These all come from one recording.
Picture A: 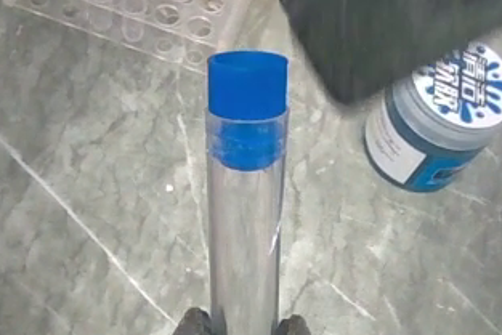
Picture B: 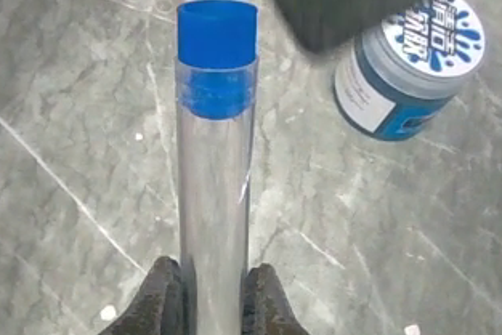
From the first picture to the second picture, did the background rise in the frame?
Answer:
yes
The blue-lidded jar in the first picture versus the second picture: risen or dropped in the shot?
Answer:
dropped
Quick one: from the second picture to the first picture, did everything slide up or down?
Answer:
down
